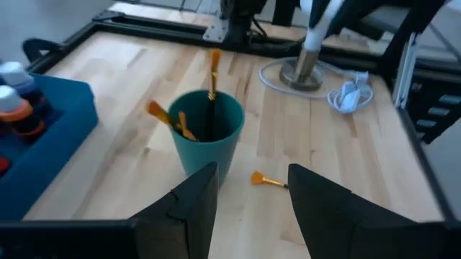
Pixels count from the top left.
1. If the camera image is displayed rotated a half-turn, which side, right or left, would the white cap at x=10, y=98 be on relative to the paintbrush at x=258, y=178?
Right.
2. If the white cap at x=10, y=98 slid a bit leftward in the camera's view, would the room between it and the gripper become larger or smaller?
Larger.
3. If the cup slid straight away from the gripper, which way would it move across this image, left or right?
Left.
